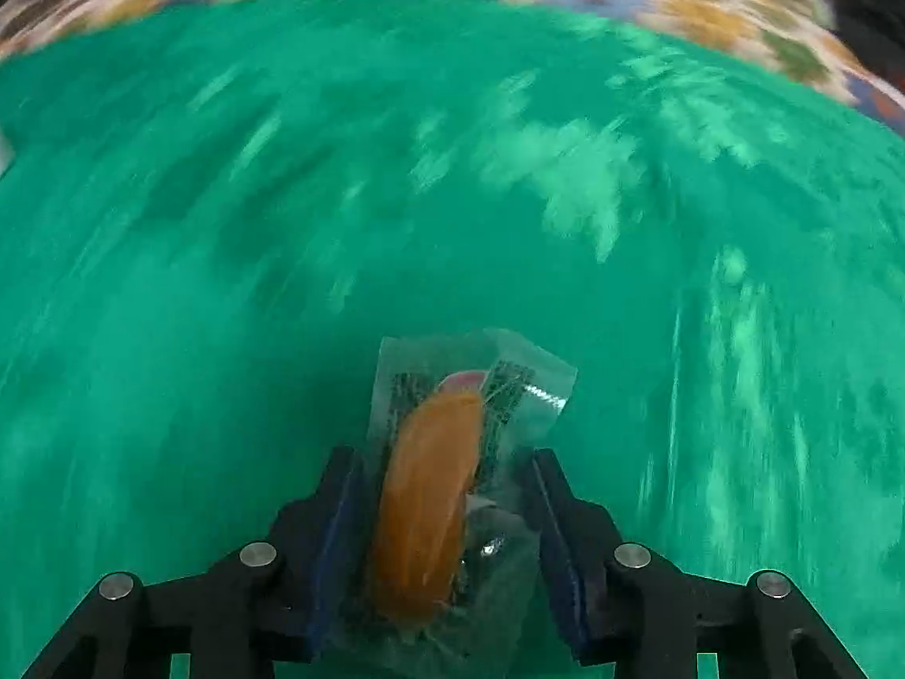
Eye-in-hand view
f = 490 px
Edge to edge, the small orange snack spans 18 mm.
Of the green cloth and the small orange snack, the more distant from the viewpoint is the green cloth.
